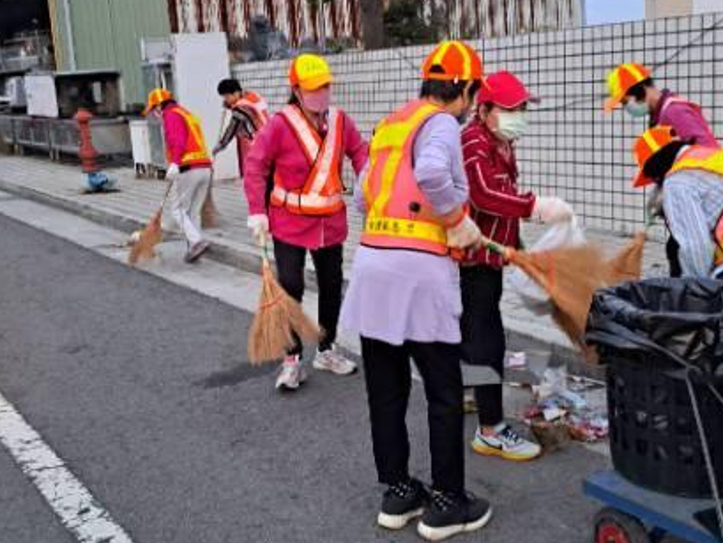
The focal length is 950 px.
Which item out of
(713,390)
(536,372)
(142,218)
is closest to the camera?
(713,390)

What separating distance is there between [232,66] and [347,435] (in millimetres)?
12592

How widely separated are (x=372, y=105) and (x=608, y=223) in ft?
15.1

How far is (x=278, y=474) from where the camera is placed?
4336 millimetres

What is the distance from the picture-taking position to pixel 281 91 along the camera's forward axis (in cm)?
1476

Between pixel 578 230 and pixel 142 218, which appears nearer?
pixel 578 230

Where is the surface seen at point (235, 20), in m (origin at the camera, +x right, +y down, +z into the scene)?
(-3.79, -7.60, 28.46)

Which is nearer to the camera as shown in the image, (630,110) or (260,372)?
(630,110)

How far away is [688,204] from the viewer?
359 centimetres

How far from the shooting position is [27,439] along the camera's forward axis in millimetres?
4928

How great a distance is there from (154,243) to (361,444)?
5304 millimetres

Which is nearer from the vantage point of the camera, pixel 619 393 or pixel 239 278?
pixel 619 393

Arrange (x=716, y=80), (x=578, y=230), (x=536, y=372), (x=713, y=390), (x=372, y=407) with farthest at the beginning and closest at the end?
(x=716, y=80), (x=536, y=372), (x=578, y=230), (x=372, y=407), (x=713, y=390)

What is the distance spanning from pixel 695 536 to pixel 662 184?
154cm

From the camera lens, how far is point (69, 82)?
2134 cm

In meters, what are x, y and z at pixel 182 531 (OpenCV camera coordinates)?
(-0.71, 1.03, 3.84)

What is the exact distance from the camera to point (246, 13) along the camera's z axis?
93.3ft

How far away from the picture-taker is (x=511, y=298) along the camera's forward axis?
6.91 metres

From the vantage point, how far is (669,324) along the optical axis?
9.27 ft

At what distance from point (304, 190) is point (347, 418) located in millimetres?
1300

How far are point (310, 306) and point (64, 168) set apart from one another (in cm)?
1339

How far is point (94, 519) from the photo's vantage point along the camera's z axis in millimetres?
3988

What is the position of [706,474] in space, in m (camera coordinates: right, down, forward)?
(1.09, 0.64, 2.98)
